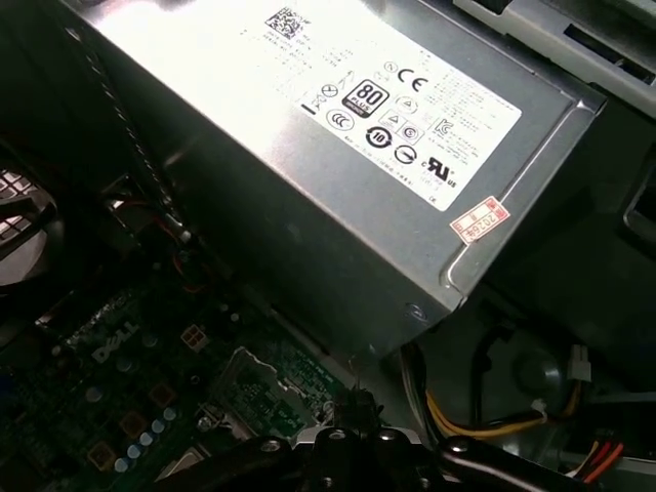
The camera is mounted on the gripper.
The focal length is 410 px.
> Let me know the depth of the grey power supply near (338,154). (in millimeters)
103 mm
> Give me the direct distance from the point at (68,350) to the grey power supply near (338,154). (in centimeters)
19 cm
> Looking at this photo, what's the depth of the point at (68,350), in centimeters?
21 cm
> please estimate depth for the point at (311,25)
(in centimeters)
12 cm
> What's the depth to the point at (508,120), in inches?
4 in
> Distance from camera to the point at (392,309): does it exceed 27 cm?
No
